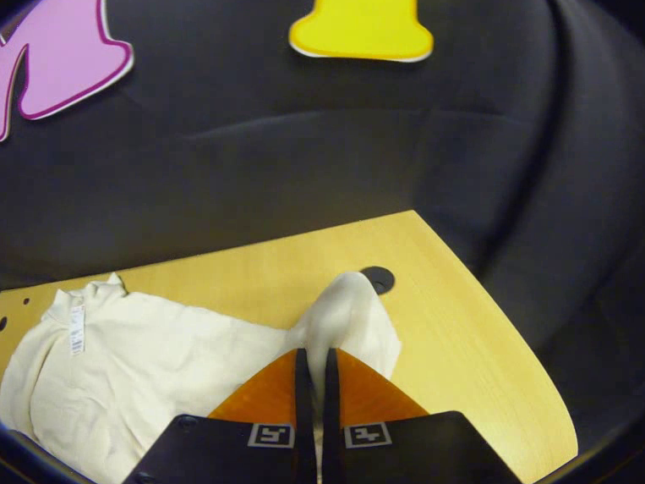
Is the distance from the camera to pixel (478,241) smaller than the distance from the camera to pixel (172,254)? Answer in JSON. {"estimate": false}
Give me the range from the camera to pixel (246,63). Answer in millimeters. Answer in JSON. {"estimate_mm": 217}
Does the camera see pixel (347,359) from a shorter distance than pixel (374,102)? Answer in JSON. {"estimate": true}
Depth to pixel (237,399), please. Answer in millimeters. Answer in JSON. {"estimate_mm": 87}
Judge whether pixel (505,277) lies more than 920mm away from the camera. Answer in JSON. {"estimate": false}
